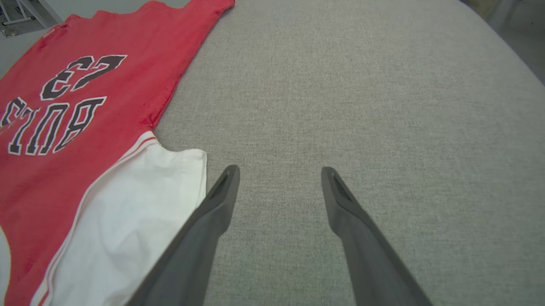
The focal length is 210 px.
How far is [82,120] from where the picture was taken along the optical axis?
0.217 metres

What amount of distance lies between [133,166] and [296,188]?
0.140m

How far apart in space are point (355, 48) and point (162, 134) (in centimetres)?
22.6

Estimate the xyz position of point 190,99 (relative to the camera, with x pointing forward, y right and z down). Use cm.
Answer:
(21.5, -8.3, -5.5)

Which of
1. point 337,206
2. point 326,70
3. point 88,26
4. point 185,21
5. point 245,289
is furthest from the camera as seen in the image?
point 88,26

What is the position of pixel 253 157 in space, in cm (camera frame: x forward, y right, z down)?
(17.7, -1.5, 0.4)

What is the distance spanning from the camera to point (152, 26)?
1.023ft

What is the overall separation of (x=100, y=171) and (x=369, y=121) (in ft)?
0.795

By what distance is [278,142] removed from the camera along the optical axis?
181 millimetres

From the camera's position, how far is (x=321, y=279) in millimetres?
135

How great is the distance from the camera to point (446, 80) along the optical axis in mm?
200

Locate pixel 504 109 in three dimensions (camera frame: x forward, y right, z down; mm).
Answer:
(178, 211, -39)

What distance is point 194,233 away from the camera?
68 mm

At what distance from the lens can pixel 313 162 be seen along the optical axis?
16.9 cm

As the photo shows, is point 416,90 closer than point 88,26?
Yes

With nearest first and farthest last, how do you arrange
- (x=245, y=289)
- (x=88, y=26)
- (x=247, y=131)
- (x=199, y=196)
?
1. (x=245, y=289)
2. (x=199, y=196)
3. (x=247, y=131)
4. (x=88, y=26)

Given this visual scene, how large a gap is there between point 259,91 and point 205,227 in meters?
0.166

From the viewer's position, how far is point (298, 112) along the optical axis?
7.63 inches

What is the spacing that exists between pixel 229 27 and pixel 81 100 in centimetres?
20.4

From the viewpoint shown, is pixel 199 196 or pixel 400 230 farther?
pixel 199 196

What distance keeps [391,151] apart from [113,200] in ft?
0.746

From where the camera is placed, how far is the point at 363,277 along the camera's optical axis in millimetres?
63

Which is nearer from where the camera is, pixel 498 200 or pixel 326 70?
pixel 498 200
